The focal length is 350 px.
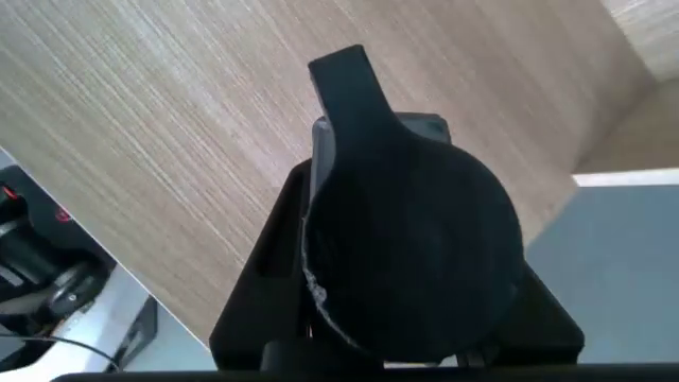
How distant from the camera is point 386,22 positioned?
281 millimetres

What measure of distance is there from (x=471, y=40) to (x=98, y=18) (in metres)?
0.286

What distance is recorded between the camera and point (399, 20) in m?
0.280

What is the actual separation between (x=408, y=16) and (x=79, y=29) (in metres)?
0.241

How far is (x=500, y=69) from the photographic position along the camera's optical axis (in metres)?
0.303

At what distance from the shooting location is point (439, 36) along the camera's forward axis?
28.9 cm

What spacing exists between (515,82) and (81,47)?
1.114 ft

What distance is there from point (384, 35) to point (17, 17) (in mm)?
253

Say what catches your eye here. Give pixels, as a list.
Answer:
- counter (159, 128)
- dark rounded mass (414, 233)

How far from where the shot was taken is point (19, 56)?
226 mm

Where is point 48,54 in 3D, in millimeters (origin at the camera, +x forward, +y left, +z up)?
(229, 193, 90)

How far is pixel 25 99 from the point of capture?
22.5cm

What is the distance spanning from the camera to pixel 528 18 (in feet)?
1.012

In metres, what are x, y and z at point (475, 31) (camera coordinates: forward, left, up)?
(0.295, -0.118, 0.135)

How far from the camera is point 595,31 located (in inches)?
12.92
